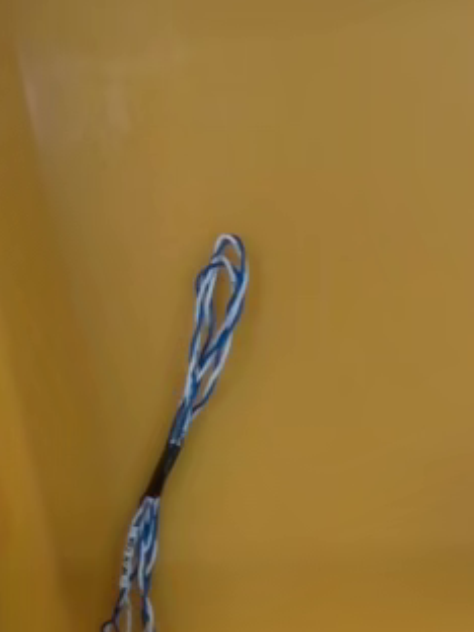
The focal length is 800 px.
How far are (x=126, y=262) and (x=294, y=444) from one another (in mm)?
69

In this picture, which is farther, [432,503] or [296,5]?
[432,503]

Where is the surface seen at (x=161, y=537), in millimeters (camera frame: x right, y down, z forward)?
(-23, 67, 238)

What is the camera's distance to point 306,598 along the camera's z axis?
0.240 meters

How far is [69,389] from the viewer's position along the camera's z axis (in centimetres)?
23.0

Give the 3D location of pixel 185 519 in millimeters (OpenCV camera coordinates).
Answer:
(-16, 61, 236)

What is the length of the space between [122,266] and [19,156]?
0.038 metres

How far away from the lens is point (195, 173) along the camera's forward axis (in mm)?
216

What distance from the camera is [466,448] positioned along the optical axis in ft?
0.743

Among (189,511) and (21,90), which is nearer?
(21,90)

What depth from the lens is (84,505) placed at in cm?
23.7

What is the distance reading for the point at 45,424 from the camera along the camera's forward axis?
23.3cm

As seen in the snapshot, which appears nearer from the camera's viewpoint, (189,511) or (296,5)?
(296,5)

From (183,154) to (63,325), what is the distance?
0.057 m

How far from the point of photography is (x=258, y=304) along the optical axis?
222 mm

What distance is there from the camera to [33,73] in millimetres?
214

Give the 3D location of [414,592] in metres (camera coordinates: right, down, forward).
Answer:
(0.055, 0.086, 0.237)

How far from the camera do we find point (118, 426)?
0.231 m

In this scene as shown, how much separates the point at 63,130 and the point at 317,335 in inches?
3.33

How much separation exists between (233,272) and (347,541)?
0.089 m

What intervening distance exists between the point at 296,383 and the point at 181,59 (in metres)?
0.089
